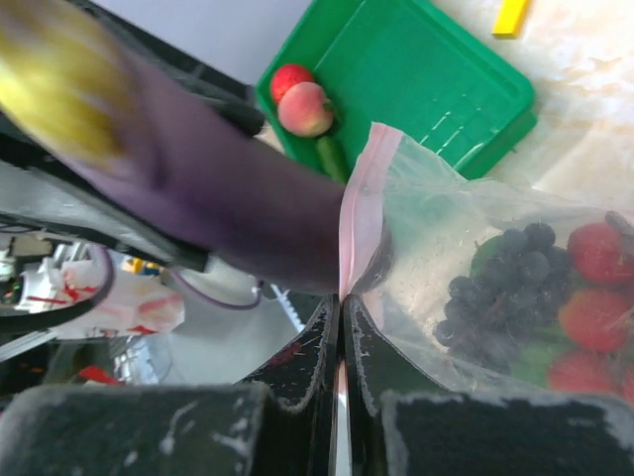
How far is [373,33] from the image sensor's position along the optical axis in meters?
0.578

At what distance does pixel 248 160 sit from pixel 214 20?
666 mm

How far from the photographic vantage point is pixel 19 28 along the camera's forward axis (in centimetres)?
7.7

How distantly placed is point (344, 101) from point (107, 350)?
0.796m

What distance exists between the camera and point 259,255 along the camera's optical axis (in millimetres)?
134

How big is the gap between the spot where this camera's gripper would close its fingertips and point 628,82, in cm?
35.6

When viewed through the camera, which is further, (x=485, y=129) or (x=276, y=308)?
(x=276, y=308)

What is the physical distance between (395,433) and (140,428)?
1.9 centimetres

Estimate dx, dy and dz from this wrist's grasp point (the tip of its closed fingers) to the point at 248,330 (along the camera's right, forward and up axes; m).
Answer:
(-0.112, 0.514, -0.119)

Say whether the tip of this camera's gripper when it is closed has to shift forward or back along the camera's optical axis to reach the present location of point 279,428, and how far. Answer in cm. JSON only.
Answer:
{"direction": "back", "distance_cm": 10.8}

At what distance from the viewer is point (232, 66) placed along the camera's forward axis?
29.45 inches

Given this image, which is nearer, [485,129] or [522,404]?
[522,404]

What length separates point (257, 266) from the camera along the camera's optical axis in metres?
0.138

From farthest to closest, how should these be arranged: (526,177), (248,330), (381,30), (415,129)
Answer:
(248,330) > (381,30) > (415,129) > (526,177)

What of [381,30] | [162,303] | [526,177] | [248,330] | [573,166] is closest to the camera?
[573,166]

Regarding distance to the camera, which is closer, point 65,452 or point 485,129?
point 65,452

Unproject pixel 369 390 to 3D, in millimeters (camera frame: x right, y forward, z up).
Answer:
(9, 70, -25)

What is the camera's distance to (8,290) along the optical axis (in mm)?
1352

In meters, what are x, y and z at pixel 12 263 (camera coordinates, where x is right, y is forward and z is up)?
(-0.909, 1.357, -0.076)

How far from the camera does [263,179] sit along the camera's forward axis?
0.125 m

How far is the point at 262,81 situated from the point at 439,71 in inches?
10.95

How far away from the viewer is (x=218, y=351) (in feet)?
2.336

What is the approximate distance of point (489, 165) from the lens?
0.405 meters

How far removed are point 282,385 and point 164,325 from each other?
0.777 meters

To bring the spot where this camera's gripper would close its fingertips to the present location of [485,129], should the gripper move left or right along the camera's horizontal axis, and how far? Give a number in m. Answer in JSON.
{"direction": "right", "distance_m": 0.166}

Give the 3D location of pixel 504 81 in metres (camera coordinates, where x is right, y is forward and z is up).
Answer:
(0.168, 0.369, 0.140)
